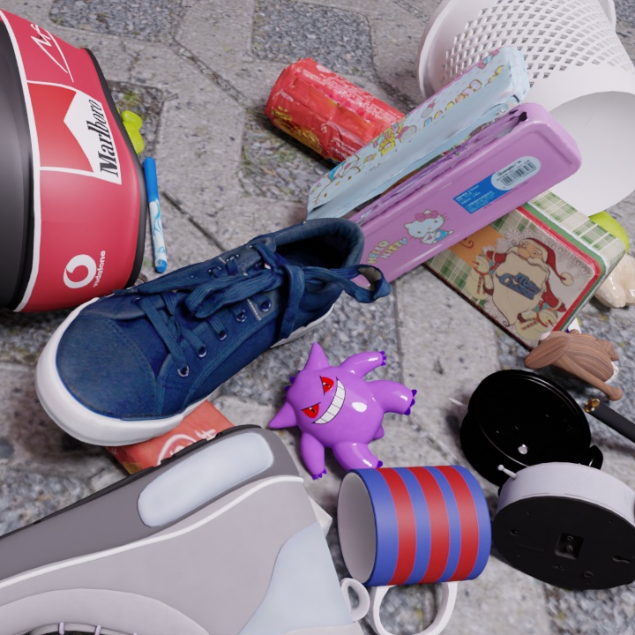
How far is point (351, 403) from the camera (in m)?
0.569
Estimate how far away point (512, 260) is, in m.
0.678
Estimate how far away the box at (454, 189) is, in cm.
66.2
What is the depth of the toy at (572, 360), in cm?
65.3
